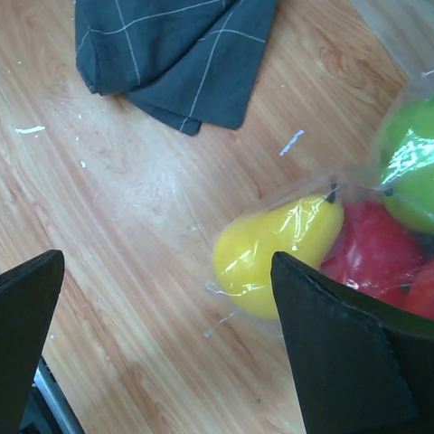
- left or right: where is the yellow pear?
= right
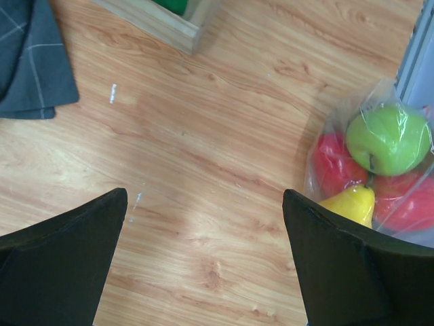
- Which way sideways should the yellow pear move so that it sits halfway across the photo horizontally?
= left
